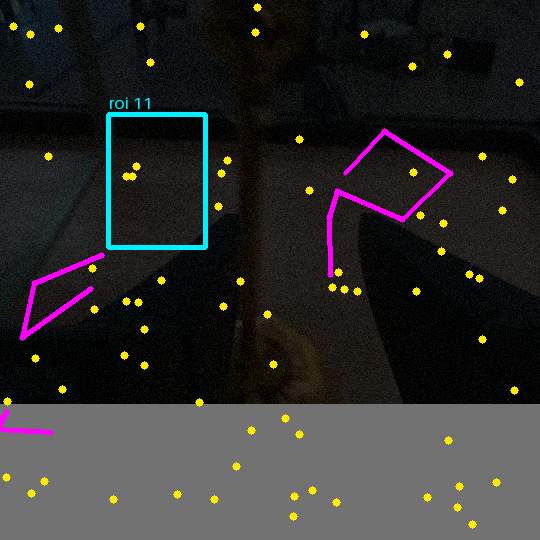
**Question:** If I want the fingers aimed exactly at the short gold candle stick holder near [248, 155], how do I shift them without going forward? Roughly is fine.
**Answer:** Aiming the tool tip at the short gold candle stick holder near [248, 155] without moving forward requires 15 millimeters to the left and 23 millimeters up.

